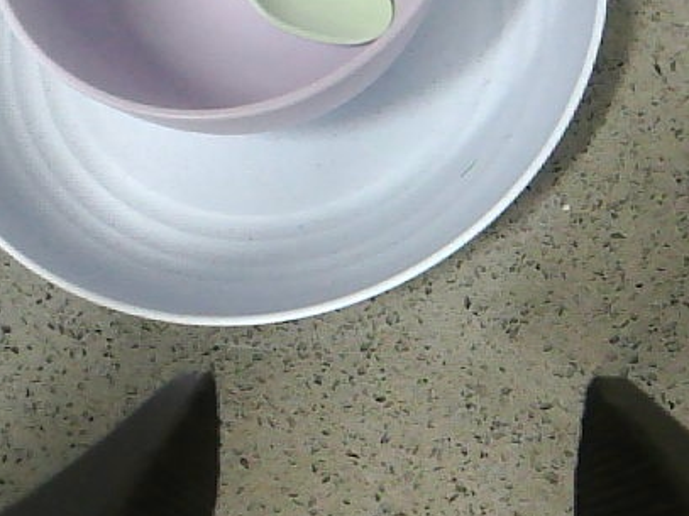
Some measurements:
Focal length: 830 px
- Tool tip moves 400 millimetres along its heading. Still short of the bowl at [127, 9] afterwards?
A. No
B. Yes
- A
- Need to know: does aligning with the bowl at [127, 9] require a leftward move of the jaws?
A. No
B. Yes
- B
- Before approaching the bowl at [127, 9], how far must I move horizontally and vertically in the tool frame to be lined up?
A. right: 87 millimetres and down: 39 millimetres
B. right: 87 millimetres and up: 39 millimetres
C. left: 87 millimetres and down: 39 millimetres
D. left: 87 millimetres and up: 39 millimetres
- D
